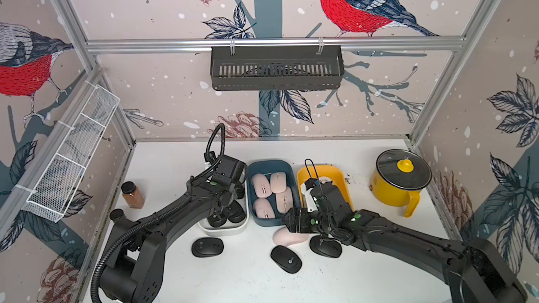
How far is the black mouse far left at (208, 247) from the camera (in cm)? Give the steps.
Edges: (192, 247), (224, 247)
Real size ≈ 9.7 cm
Size in the image = 224 − 192 = 32 px
Focal length ≈ 300 px
Depth = focal length × real size ÷ size in the image = 300 × 9.7 ÷ 32 = 90.9 cm
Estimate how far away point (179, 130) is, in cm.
124.7
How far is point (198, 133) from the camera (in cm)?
126.2
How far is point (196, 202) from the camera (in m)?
0.60
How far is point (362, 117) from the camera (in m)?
1.21
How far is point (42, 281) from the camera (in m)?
0.78
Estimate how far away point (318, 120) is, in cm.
122.2
